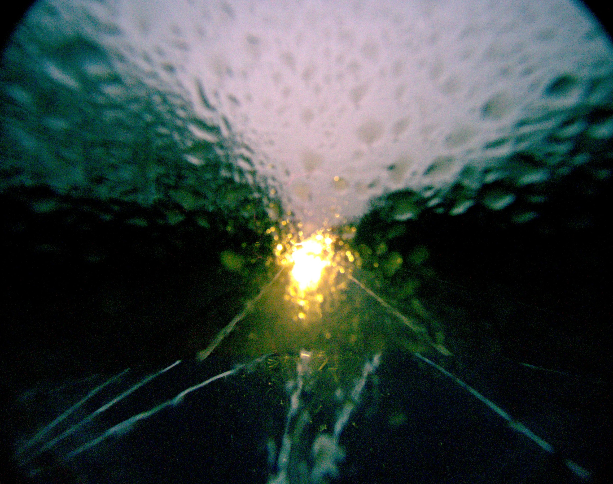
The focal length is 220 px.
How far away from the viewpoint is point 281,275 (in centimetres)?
1115

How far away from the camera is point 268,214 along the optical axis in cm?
4876

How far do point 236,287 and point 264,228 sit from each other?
134 ft

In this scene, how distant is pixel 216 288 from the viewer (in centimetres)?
896

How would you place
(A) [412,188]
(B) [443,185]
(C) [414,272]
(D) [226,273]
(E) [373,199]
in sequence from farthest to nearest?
(E) [373,199] > (A) [412,188] > (B) [443,185] > (D) [226,273] > (C) [414,272]

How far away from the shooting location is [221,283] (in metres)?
10.3

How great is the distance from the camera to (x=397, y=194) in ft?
103

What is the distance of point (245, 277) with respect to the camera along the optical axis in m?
11.8

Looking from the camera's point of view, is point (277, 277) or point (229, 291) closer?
point (229, 291)

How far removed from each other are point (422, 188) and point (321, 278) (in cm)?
2650

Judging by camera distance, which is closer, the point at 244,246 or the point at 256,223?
the point at 244,246

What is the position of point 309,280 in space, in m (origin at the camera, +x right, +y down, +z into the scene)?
(0.07, 1.54, 9.28)

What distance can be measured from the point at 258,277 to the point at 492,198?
1243cm

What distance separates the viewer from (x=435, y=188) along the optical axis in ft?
84.1

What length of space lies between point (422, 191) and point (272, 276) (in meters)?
26.4

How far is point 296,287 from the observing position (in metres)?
7.98

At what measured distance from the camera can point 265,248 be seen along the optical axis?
154 ft

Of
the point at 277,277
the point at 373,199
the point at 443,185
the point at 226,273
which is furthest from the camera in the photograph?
the point at 373,199

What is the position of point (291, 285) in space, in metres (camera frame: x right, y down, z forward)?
(-0.64, 1.63, 8.63)

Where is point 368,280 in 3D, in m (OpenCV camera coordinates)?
(2.55, 1.51, 9.10)

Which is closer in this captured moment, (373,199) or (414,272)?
(414,272)

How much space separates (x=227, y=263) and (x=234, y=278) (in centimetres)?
1329

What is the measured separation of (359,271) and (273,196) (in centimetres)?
3973
